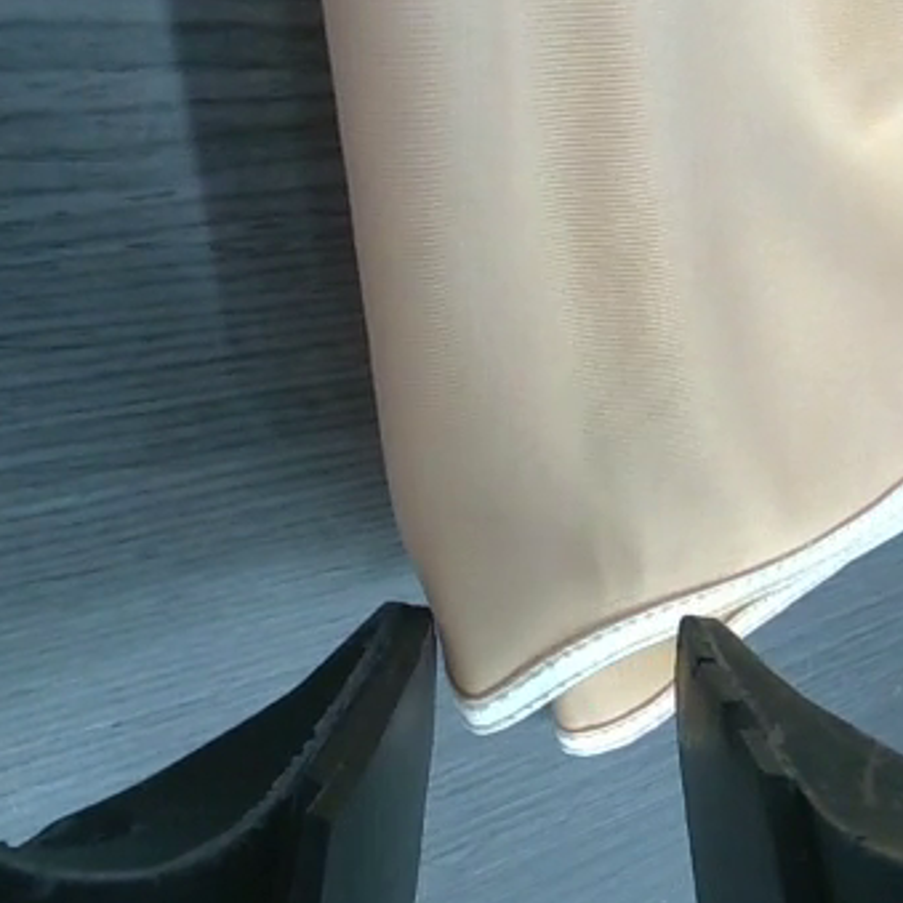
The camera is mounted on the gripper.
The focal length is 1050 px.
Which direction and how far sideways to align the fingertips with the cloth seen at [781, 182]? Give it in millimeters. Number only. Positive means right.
+37
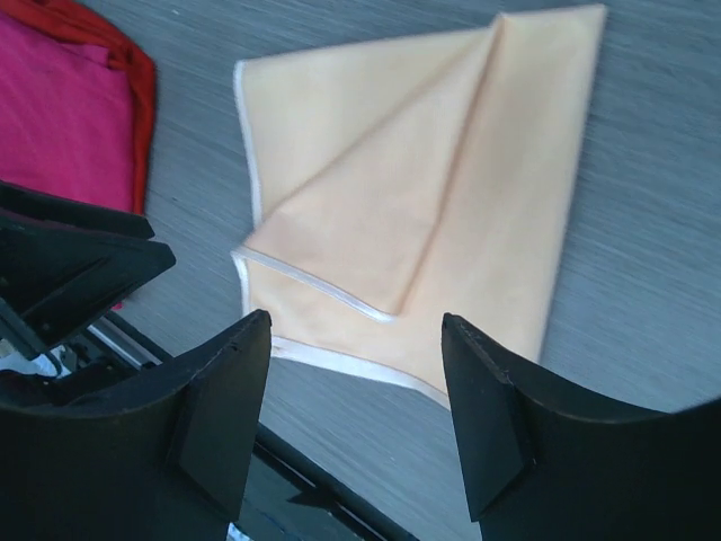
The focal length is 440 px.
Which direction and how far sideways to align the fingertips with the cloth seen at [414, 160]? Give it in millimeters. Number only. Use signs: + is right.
+36
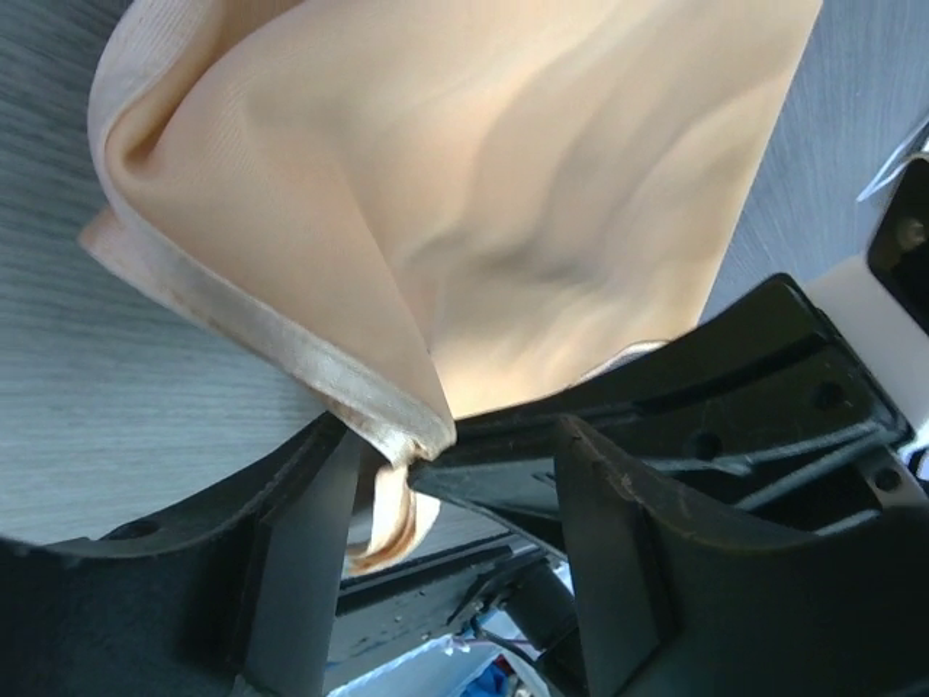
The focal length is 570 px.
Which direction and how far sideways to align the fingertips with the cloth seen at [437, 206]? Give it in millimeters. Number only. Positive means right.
-4
